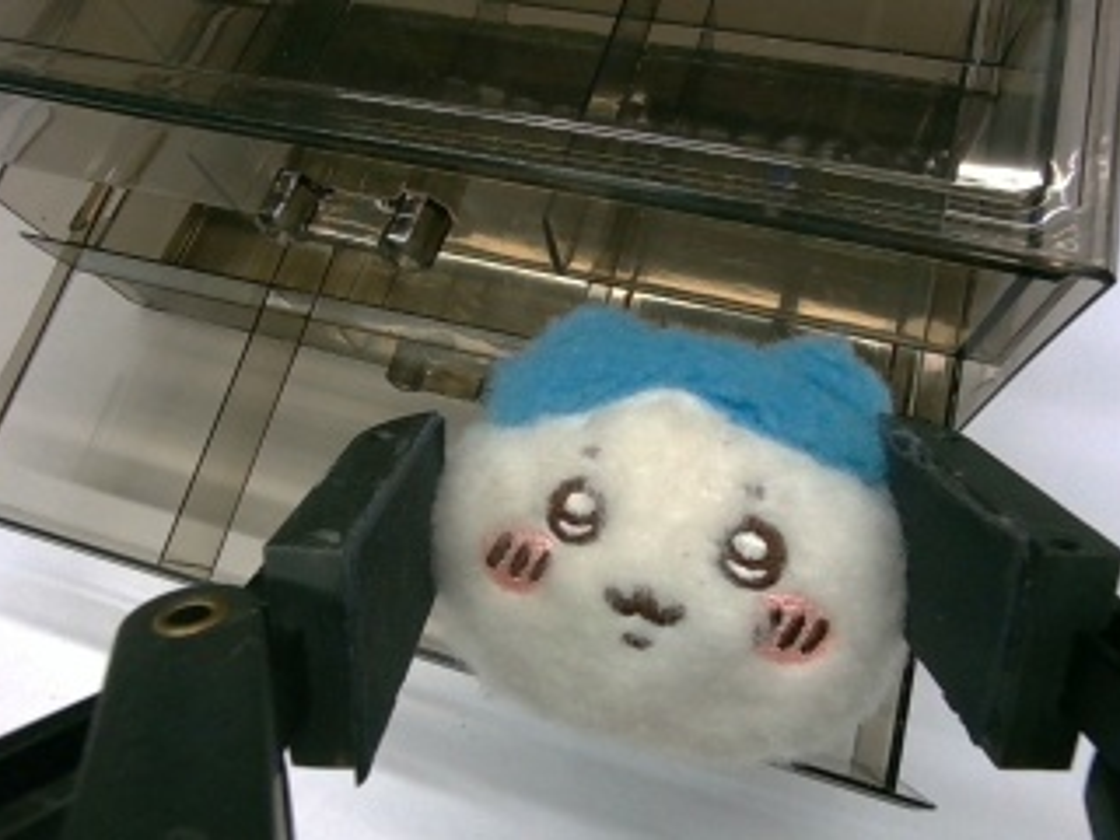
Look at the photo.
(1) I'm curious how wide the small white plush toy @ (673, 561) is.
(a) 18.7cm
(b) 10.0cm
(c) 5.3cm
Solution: c
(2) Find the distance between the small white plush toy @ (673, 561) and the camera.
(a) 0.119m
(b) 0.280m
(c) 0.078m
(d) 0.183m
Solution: c
